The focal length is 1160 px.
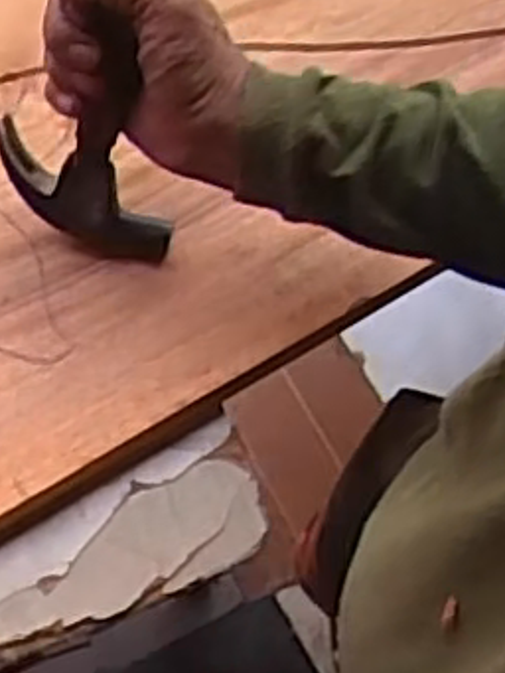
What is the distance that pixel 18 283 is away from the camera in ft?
2.139

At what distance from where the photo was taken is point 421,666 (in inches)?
17.69

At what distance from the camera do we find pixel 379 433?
32.62 inches

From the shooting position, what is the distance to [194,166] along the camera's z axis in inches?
23.25

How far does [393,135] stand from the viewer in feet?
1.847

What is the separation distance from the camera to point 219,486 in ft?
2.100

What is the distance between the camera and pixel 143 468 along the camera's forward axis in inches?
25.03

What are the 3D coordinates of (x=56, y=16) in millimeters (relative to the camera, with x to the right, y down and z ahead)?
(-98, -159, 571)

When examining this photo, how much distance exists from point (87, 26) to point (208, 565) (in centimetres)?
28.9

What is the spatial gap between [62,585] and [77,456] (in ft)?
0.225

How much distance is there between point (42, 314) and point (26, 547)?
12.9cm

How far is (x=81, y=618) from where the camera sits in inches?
23.94

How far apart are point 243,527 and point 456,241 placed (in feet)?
0.632

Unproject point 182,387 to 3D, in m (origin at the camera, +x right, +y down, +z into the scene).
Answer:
(-0.038, 0.028, 0.628)

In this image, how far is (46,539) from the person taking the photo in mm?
617

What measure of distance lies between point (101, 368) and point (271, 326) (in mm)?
98

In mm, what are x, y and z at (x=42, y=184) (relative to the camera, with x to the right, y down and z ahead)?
(-118, -85, 643)
